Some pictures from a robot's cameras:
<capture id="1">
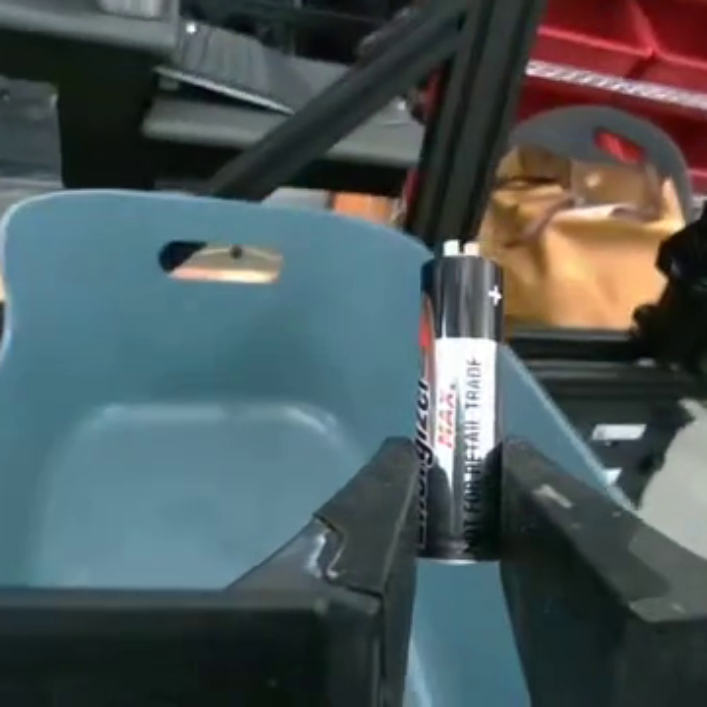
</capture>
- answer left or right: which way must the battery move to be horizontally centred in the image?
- left
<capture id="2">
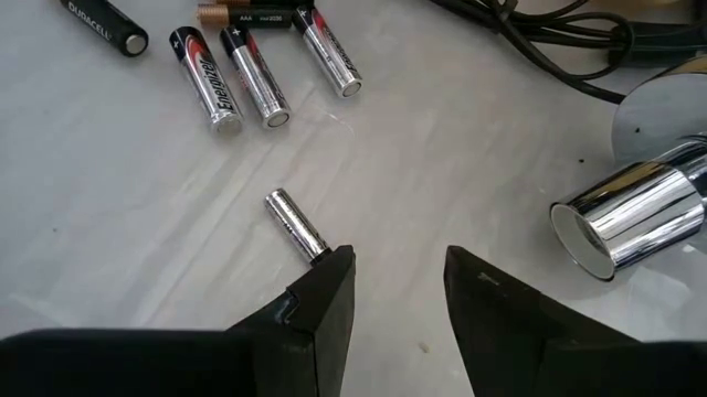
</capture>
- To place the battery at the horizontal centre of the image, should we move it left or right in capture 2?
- right
